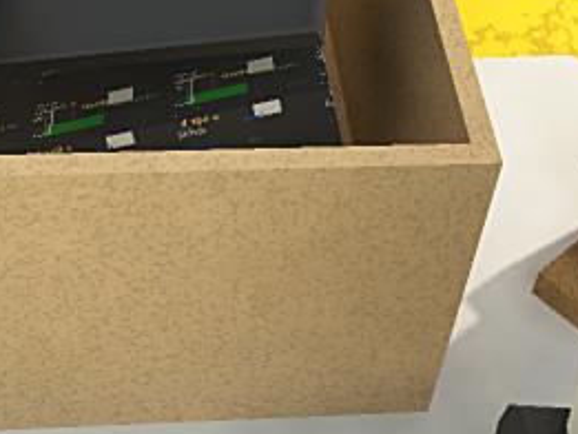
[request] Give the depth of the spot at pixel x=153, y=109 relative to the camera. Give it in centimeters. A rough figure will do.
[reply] ~84cm.
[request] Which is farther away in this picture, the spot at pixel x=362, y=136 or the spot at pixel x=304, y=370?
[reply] The spot at pixel x=362, y=136.
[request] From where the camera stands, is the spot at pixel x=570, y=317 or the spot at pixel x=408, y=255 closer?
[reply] The spot at pixel x=408, y=255.
